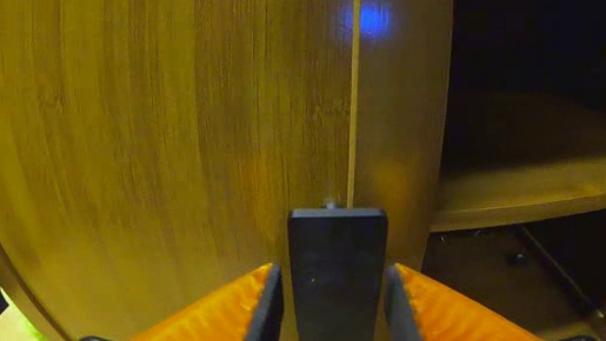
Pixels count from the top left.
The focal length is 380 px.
please estimate depth for the shelf near (560,167)
Give it in cm.
Answer: 16.6 centimeters or so.
What distance separates point (388,112) from the camera, in cm?
Answer: The camera is 11.9 centimeters from point (388,112).
Quick check: how far is the shelf near (560,167) from point (532,144), in cm?
Answer: Around 3.8 centimeters.
Which lies at the greater depth: point (532,144) or point (424,97)?
Answer: Farther: point (532,144)
